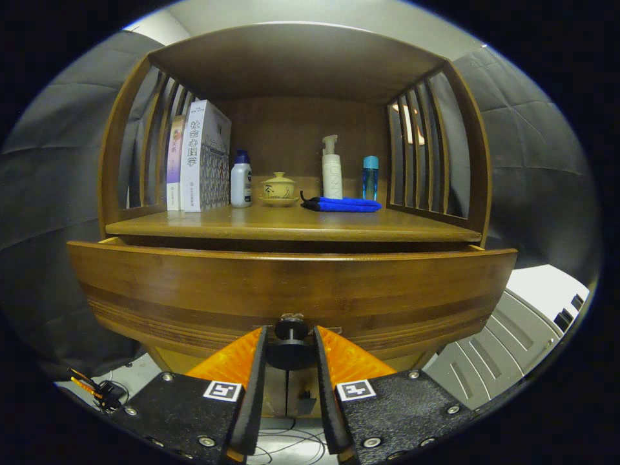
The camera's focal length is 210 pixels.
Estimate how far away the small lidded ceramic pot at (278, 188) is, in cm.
43.3
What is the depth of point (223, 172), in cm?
43.9
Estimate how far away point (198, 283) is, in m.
0.156
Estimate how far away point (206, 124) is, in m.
0.311
